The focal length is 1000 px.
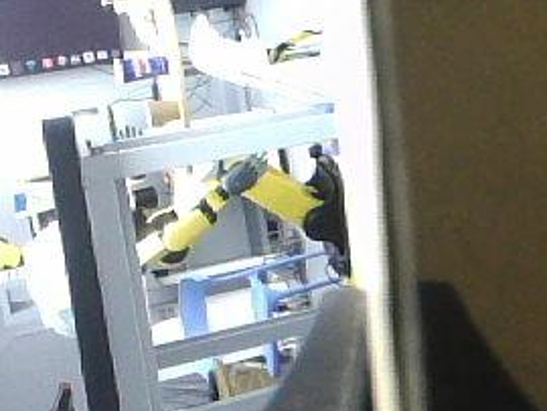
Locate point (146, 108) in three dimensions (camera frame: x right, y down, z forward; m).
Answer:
(-0.618, -0.481, 4.994)

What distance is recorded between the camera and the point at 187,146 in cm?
203.5

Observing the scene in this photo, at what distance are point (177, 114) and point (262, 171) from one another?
2.369 feet

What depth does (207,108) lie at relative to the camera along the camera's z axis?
512.3cm

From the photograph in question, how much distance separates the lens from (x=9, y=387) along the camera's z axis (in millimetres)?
6290

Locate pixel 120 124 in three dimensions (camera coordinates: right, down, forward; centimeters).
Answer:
(-74.4, -40.2, 500.5)

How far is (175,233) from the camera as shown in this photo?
15.787 ft

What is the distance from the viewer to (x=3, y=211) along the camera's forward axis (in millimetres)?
6127

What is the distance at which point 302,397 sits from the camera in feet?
0.305

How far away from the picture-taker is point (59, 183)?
204.3 cm

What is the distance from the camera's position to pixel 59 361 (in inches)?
249.08

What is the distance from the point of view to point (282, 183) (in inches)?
216.90

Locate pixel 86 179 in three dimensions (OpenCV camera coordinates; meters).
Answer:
(-0.371, -0.056, 2.062)
